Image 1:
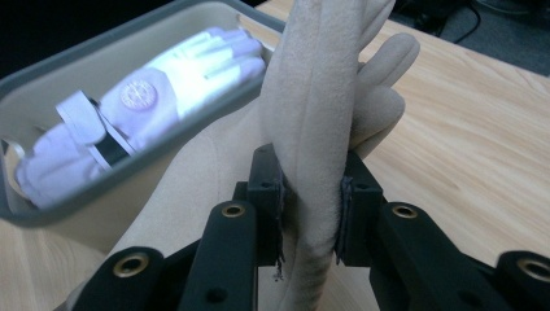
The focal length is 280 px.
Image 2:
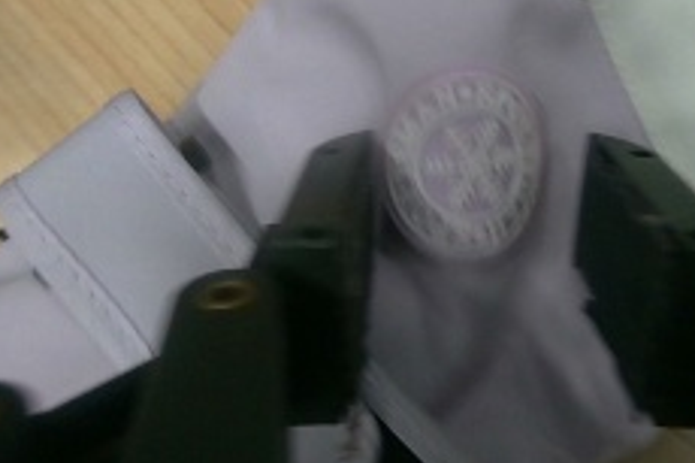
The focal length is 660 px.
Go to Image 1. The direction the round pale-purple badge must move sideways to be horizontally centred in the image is right.
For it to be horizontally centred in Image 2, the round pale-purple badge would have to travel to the left.
